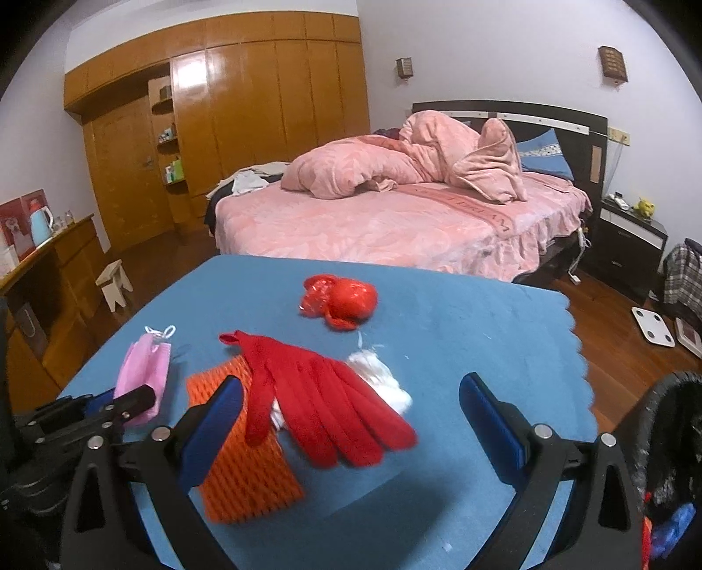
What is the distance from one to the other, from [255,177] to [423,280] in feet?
4.511

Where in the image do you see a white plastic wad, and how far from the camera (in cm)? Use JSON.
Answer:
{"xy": [381, 377], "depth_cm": 17.0}

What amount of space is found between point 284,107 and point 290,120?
7.04 inches

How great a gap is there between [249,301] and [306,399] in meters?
0.215

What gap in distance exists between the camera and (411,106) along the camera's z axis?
2284mm

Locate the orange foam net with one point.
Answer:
(236, 464)

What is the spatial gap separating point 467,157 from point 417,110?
206.4 centimetres

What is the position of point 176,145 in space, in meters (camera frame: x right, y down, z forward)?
(-1.893, -1.667, 2.103)

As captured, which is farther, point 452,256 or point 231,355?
point 452,256

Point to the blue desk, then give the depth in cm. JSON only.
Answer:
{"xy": [460, 315], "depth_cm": 26.7}

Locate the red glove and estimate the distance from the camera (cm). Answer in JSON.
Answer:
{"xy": [325, 399], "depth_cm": 14.8}

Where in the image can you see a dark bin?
(667, 437)

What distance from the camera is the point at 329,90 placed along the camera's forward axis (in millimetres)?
2486

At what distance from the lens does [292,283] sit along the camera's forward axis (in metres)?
0.352

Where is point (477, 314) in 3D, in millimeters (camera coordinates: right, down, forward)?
(135, 15, 266)

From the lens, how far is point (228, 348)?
25.7 cm

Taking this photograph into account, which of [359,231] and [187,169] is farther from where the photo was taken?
[187,169]

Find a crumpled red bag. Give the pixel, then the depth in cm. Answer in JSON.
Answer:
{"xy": [339, 297], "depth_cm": 26.1}

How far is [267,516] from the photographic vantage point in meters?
0.122

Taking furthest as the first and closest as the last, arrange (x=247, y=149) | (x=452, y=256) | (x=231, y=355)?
1. (x=247, y=149)
2. (x=452, y=256)
3. (x=231, y=355)

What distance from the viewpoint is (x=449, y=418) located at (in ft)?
0.571

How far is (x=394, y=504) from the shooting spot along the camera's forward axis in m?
0.128

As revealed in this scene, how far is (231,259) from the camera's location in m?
0.449
